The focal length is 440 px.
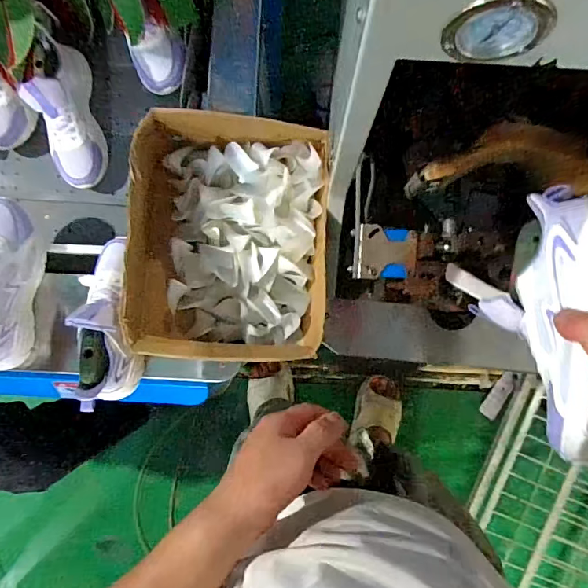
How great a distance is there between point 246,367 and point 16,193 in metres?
0.797

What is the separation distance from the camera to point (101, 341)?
588 mm

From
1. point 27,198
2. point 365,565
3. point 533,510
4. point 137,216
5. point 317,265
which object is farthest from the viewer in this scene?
point 533,510

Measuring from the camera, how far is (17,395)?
3.335ft

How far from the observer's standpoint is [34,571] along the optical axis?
4.613 feet

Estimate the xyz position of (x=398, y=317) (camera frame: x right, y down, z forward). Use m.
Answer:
(0.270, 0.060, 1.160)

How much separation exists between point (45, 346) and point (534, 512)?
116.4 centimetres

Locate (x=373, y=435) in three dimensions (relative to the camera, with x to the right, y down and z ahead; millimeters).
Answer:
(234, 420, 1321)

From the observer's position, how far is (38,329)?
2.321 feet

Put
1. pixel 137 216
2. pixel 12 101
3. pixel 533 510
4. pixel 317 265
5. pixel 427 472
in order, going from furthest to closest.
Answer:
pixel 427 472
pixel 533 510
pixel 12 101
pixel 317 265
pixel 137 216

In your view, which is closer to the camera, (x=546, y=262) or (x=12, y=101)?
(x=546, y=262)

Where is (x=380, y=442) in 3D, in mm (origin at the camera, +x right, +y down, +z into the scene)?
(253, 442, 1324)

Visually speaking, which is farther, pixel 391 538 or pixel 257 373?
pixel 257 373

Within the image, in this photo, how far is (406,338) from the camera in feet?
3.825

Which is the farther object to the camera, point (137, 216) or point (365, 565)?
point (137, 216)

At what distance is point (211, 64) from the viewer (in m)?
0.716

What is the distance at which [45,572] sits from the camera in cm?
142.1

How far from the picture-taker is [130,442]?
1371 mm

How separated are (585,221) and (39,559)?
1.766 meters

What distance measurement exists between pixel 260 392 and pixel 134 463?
475 millimetres

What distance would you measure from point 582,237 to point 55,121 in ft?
2.365

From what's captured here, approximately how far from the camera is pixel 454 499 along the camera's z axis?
50.36 inches

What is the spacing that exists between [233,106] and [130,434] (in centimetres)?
107.8
